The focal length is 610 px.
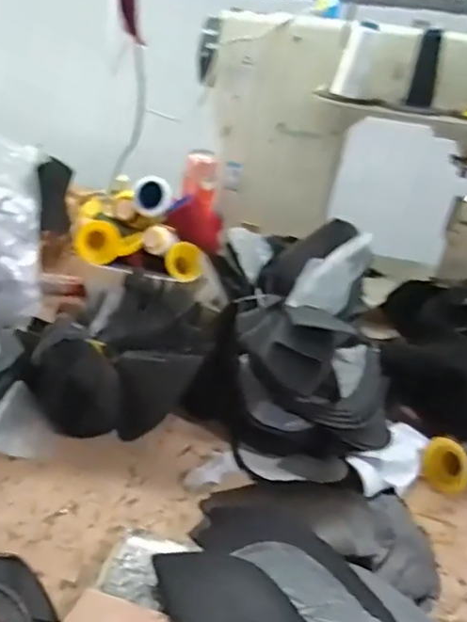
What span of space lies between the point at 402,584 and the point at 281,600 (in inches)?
5.05

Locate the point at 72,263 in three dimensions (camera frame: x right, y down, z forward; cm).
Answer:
(-28.8, -8.5, 108.7)

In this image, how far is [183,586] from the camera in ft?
1.677

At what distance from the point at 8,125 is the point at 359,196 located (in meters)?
0.942

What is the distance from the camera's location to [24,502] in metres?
0.615

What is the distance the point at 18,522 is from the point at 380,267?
2.761ft

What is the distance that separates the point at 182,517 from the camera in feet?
2.057

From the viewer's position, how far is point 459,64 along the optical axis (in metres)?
0.981

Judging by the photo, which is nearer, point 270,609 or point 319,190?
point 270,609

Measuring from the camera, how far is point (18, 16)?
1.521 meters

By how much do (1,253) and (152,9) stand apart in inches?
31.43

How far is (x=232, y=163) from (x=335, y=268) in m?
0.481

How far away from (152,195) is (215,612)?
62.7 cm

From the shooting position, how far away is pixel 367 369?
78.2cm

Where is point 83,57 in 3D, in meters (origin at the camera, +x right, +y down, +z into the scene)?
(-0.391, -0.648, 1.639)

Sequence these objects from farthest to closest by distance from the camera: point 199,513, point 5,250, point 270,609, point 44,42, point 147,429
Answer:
point 44,42 → point 5,250 → point 147,429 → point 199,513 → point 270,609

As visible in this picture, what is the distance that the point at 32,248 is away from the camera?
36.75 inches

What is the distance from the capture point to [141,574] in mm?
533

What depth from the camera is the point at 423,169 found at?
112.7 centimetres

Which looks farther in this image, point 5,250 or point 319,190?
point 319,190

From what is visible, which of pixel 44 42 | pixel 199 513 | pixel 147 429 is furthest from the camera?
pixel 44 42

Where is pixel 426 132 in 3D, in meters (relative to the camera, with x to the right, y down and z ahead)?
(0.322, -0.297, 1.111)
